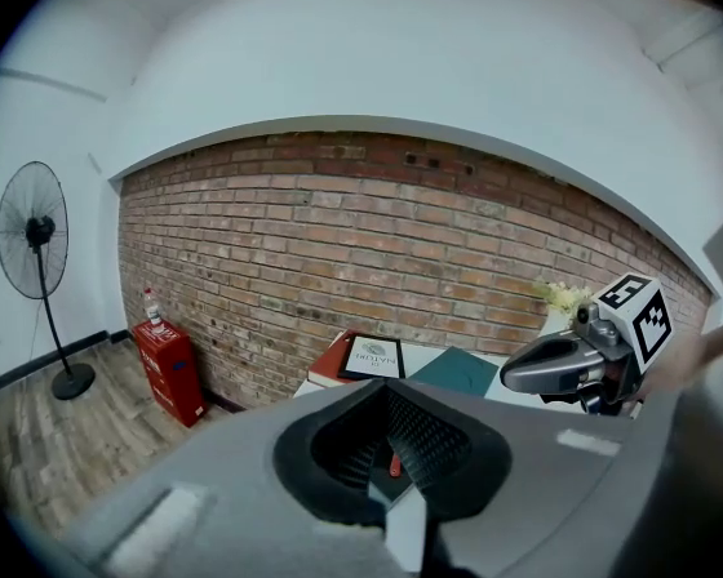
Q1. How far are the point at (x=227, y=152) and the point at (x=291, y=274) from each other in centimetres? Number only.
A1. 64.8

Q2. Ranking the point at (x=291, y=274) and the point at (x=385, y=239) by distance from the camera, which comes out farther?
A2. point at (x=291, y=274)

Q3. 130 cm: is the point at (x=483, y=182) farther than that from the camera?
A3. No.

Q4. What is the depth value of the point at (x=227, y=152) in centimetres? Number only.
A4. 68.5

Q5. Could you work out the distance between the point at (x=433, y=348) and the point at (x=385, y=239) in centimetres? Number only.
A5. 42.5

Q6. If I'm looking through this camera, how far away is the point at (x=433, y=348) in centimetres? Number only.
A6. 66.0

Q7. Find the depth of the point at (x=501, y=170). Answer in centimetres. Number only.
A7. 50.0

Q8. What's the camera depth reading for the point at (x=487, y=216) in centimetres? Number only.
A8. 54.3

